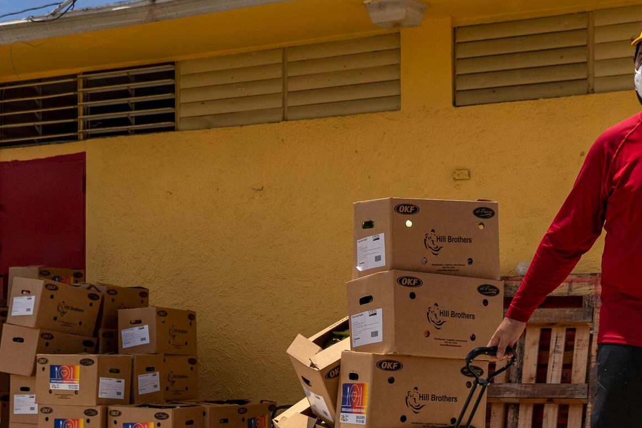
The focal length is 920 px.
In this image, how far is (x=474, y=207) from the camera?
4.21 metres

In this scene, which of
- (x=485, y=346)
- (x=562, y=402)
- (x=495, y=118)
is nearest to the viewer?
(x=485, y=346)

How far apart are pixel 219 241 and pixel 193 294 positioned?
0.57 meters

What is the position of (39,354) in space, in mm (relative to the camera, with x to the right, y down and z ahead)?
(-2146, 1083, 7203)

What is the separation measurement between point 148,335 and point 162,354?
18 centimetres

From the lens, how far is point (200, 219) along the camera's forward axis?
886cm

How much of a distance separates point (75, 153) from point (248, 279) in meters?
2.49

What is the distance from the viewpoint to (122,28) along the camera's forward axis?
329 inches

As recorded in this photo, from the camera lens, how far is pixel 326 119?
834 cm

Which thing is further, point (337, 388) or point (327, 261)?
point (327, 261)

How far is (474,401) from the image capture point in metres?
4.00

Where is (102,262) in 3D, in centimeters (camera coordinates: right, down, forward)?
(-215, 49, 936)

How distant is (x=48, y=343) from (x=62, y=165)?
2.97m

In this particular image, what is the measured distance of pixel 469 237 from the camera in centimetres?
417

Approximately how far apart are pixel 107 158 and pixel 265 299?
7.76 ft

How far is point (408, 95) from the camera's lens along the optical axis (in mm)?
7968

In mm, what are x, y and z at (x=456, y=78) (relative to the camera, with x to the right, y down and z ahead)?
(1148, -1141, 7826)

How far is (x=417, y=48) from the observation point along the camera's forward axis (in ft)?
26.1

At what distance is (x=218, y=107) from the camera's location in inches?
354

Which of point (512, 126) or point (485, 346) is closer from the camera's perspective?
point (485, 346)

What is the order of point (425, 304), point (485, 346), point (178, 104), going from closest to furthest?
point (485, 346) → point (425, 304) → point (178, 104)

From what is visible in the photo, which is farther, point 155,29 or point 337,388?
point 155,29

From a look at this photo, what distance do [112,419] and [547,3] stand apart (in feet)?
15.2
